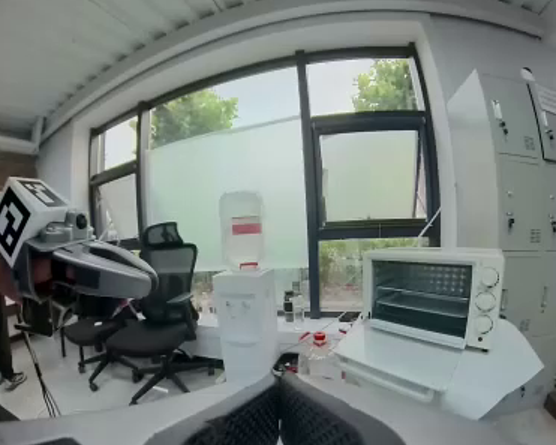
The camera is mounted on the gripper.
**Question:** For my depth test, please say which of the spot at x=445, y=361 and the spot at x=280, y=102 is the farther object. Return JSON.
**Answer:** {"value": "spot at x=280, y=102"}

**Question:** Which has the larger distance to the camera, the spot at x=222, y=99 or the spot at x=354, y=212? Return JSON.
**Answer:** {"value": "spot at x=222, y=99"}

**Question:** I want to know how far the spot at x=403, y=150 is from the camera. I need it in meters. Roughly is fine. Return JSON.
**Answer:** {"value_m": 1.7}

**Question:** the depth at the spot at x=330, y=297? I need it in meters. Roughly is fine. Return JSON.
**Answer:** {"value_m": 1.7}

